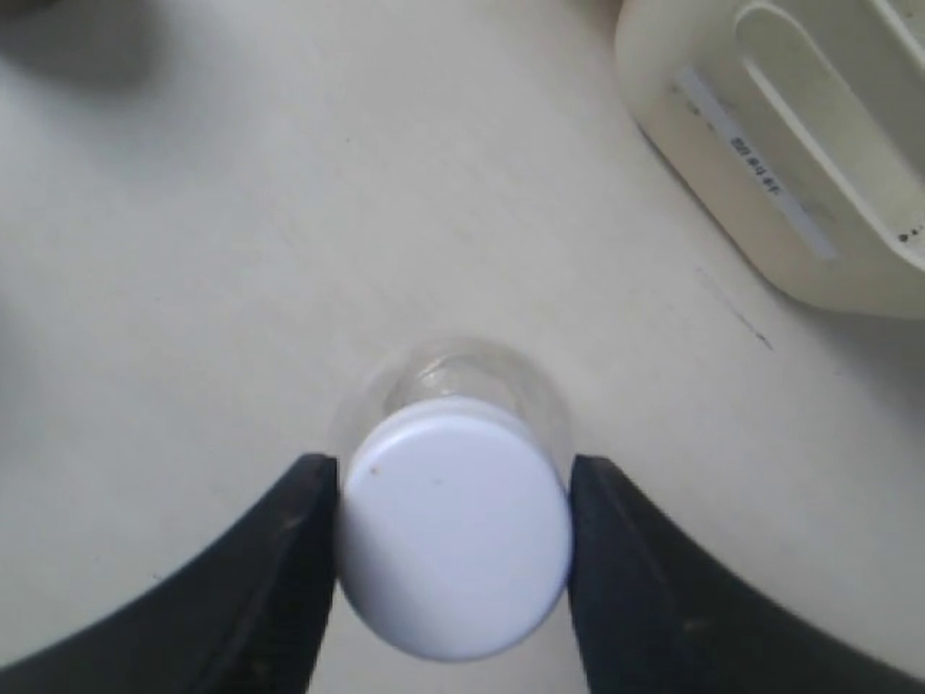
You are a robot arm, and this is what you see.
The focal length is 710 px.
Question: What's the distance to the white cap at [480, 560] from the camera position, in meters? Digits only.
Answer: 0.084

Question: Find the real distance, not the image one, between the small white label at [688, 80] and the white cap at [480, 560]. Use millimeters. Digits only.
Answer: 173

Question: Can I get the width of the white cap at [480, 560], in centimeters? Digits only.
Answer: 3.4

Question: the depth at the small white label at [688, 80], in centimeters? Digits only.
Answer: 21.1

